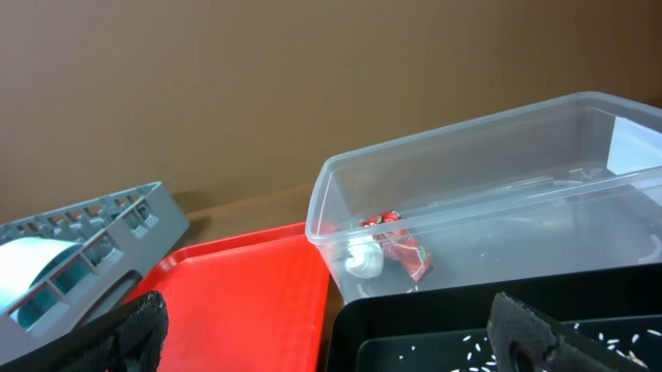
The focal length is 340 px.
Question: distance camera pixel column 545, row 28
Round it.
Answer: 0.48 meters.

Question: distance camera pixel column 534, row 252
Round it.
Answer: 0.26 meters.

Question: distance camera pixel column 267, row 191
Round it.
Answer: 0.67 meters.

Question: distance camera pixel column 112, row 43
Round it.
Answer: 0.57 meters.

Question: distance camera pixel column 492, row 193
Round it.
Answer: 0.42 meters.

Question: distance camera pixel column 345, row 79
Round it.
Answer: 0.55 meters.

